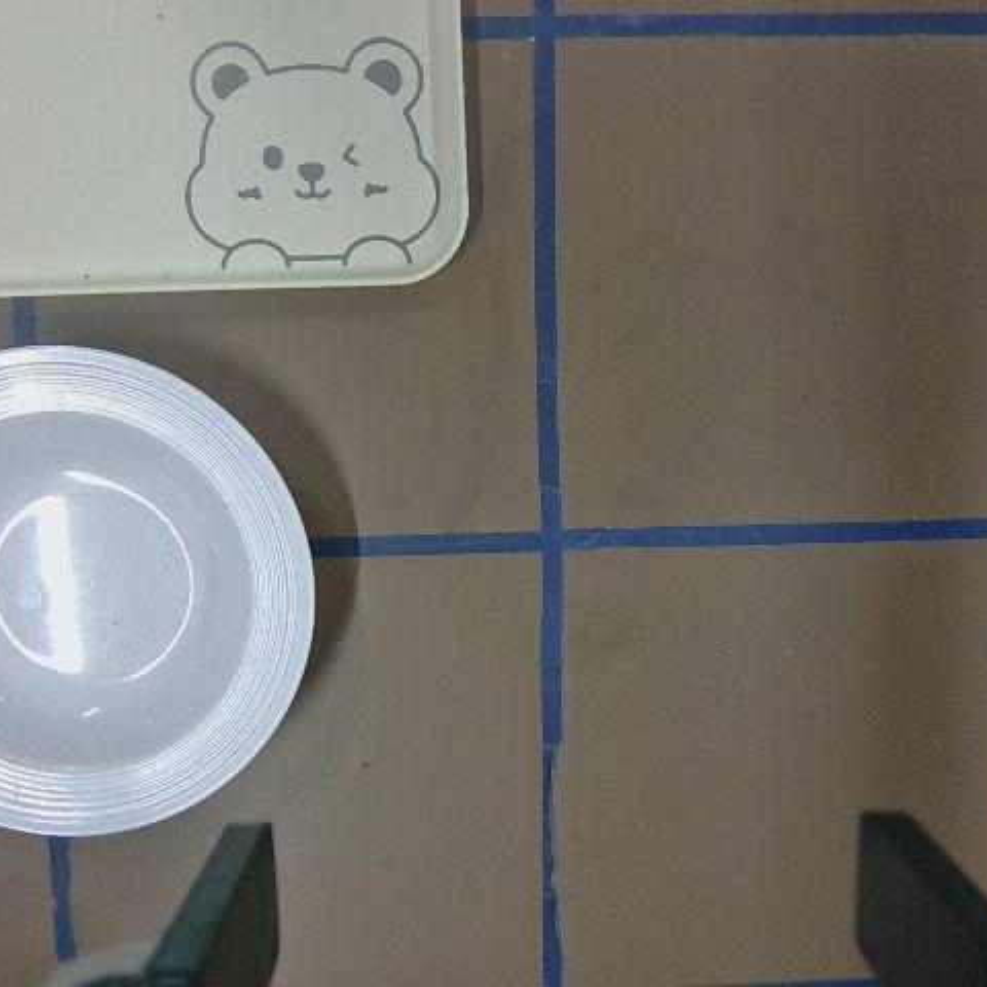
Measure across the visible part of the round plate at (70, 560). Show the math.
Real size ≈ 22.2 cm
Edges: (70, 348), (70, 833)
Size in pixels = 833 − 348 = 485 px
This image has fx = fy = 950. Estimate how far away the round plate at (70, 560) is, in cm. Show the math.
Depth = focal length × real size / size in pixels = 950 × 22.2 / 485 = 43.5 cm
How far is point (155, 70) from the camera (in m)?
0.428
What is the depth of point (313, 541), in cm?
45.5
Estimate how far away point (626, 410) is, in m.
0.455
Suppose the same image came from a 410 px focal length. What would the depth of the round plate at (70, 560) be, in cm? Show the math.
Depth = focal length × real size / size in pixels = 410 × 22.2 / 485 = 18.8 cm
